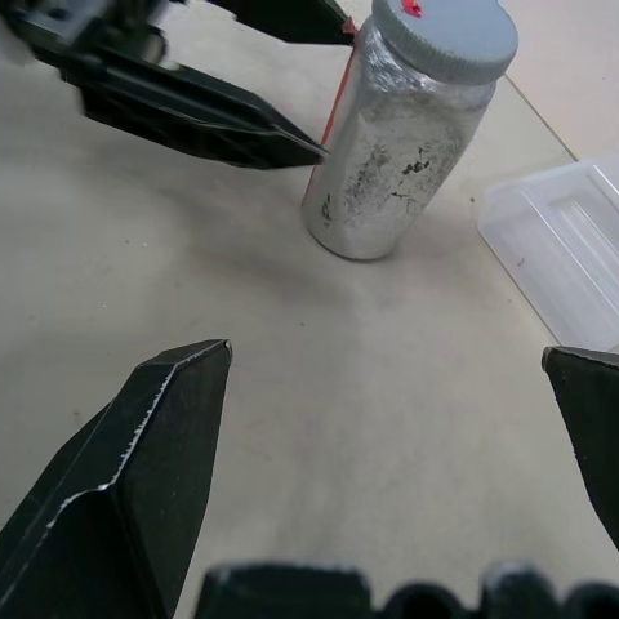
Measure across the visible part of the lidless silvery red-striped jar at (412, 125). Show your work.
Actual span ≈ 5.3 cm
Edge pixels: (339, 94), (465, 148)
Span in the image = √((465 - 339)² + (148 - 94)²) = 137 px
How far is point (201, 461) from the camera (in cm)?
8.7
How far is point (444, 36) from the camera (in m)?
0.162
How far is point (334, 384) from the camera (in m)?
0.210
